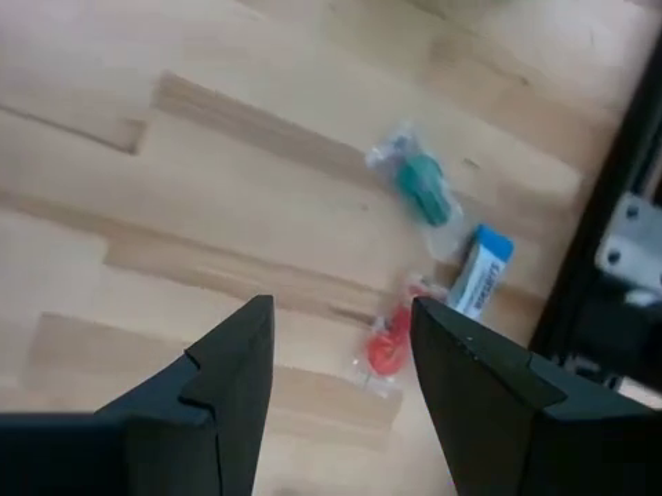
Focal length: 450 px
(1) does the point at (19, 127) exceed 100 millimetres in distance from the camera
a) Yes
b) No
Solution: a)
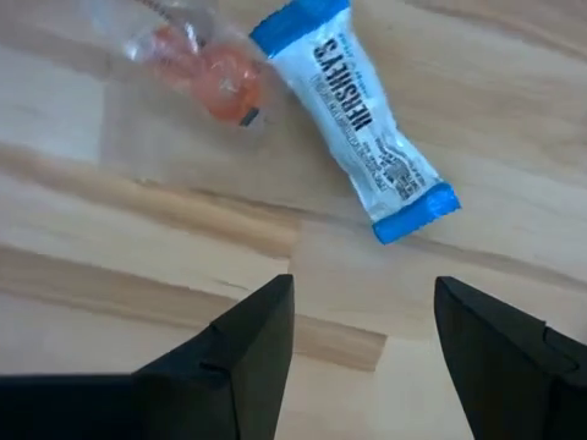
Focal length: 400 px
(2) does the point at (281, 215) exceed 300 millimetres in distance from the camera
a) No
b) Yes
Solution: a)
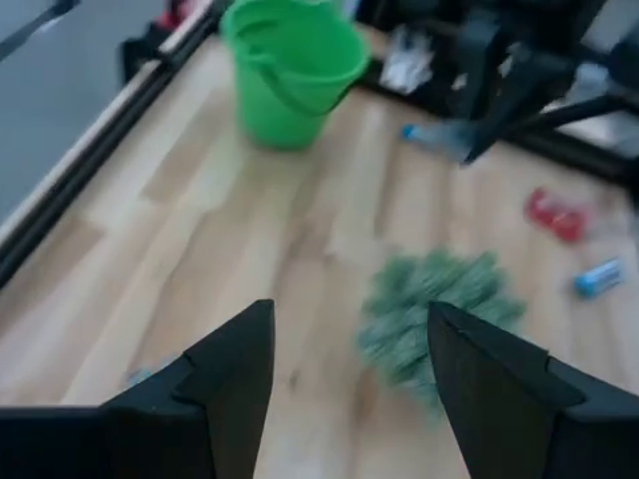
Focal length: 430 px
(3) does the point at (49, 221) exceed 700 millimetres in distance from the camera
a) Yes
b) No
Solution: b)
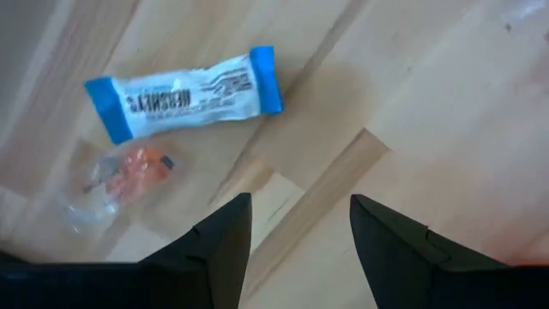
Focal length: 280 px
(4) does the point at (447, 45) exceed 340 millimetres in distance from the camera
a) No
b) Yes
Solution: a)
